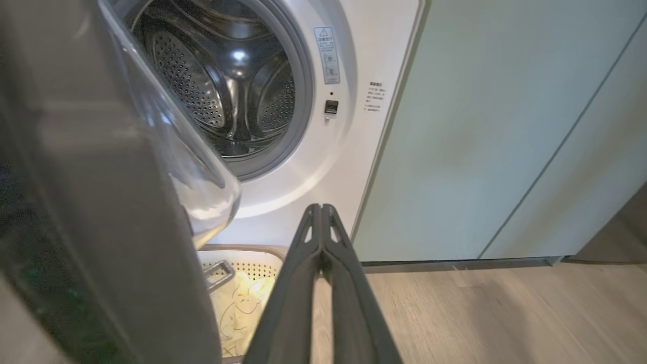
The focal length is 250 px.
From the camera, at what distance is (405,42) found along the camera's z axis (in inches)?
14.21

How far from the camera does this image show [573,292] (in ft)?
2.60

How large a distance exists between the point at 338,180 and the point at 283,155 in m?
0.12

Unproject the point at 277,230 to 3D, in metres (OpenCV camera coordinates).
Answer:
(-0.099, 0.118, 0.557)

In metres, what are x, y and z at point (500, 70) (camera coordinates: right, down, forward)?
(0.299, -0.180, 0.405)

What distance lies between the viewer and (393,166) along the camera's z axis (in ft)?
1.62

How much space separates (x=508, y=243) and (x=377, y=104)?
25.27 inches

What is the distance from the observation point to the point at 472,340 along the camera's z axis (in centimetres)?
61.7

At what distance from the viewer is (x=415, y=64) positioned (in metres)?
0.38

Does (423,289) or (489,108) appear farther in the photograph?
(423,289)

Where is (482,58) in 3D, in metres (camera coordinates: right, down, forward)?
(0.258, -0.191, 0.389)

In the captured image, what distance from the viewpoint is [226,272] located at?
1.878 ft

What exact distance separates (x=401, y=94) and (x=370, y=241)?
0.37 metres

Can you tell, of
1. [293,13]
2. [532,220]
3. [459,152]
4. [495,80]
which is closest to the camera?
[293,13]

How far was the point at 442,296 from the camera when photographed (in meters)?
0.71

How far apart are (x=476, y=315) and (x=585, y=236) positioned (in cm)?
49.4

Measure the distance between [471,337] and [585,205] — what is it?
0.50 meters

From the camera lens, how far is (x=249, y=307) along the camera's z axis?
540mm

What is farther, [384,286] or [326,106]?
[384,286]

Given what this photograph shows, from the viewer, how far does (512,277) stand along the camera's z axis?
81.5 cm

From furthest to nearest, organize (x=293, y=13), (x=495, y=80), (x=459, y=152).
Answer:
(x=459, y=152), (x=495, y=80), (x=293, y=13)

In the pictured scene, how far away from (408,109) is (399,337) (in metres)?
0.53

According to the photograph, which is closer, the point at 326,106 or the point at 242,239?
the point at 326,106
